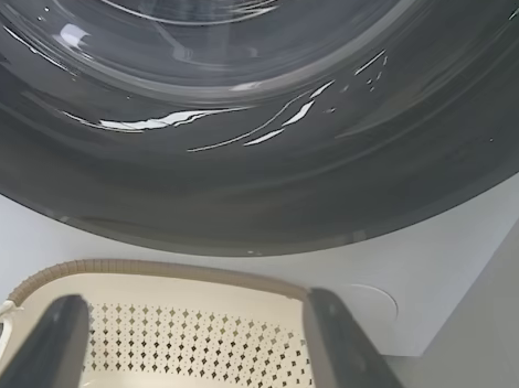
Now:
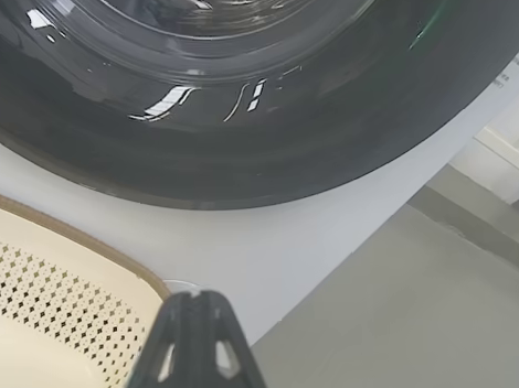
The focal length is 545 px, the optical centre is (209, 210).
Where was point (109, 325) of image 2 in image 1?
[275, 354]
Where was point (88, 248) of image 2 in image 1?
[230, 284]
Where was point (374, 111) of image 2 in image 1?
out of view
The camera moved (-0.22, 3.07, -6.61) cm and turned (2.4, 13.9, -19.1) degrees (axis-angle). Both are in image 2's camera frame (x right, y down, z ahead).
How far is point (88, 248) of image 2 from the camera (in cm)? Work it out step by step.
Same point in image 1: (230, 284)
Lens distortion: small
With the camera's turn undone = (230, 284) rotated by (-2.4, -13.9, 19.1) degrees = (68, 290)
Shift in y = 290 - 248 = 42 px
Pixels from centre = 290 - 210 = 80 px
Depth = (focal length * move down - pixels from centre * move ahead) / shift = (545 * 3.07 - 80 * (-6.61)) / 42 = (1673.15 - (-528.8)) / 42 = 2201.95 / 42 = 52.4 cm
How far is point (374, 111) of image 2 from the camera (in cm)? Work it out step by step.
Same point in image 1: out of view, so can't triangulate
Depth by eye ≈ 37.5 cm
